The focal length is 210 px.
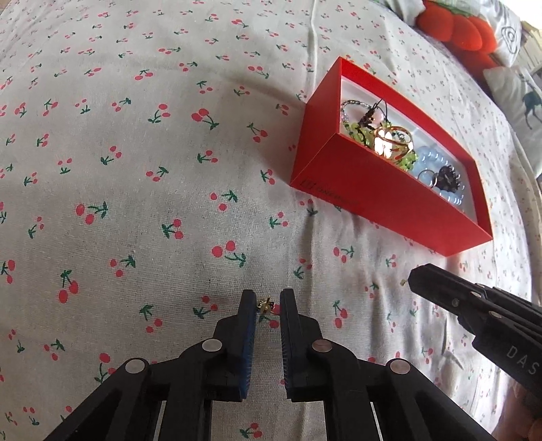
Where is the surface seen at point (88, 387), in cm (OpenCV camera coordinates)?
(-9.5, 8.2, 8.1)

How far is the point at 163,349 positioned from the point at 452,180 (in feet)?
0.784

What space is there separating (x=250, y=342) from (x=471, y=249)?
10.88 inches

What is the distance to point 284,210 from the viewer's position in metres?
0.151

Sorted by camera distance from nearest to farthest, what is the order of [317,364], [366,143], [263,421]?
[317,364] → [263,421] → [366,143]

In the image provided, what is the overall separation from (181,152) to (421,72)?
0.430m

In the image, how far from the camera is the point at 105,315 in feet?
0.324

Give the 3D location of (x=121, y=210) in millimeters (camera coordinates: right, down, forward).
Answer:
(-81, -10, 115)

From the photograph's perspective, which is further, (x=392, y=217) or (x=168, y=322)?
(x=392, y=217)

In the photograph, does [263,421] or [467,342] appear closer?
[263,421]

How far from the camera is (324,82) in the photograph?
0.164m

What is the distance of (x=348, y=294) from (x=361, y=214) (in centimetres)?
6.0

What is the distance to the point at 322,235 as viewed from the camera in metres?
0.157

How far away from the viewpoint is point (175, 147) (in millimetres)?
135

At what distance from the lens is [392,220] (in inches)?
6.75

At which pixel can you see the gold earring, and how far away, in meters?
[265,304], 0.131 meters

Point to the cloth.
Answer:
(135, 190)

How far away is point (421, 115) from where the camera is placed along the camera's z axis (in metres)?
0.172

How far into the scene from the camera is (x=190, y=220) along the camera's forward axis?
0.128 meters
